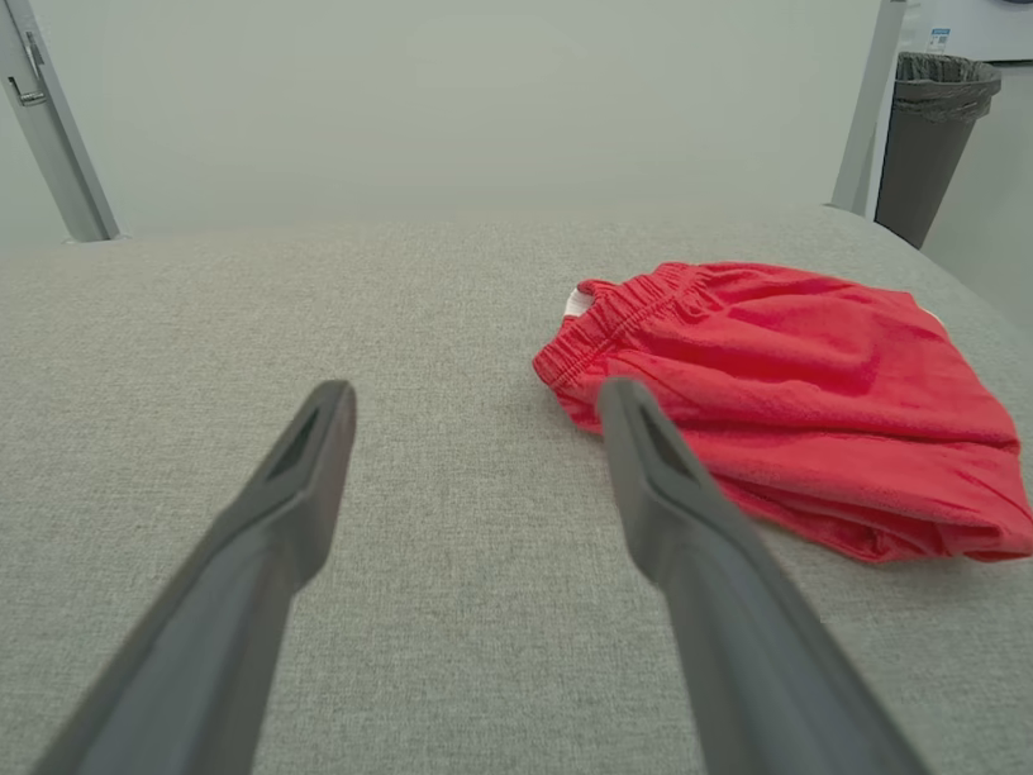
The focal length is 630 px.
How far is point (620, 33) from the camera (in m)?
0.665
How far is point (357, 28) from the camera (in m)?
0.676
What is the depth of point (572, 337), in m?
0.249
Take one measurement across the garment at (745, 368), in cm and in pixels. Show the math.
Physical size ≈ 18.8 cm
Endpoints: (574, 296), (1022, 486)
Size in pixels = √((1022 − 574)² + (486 − 296)²) = 487 px
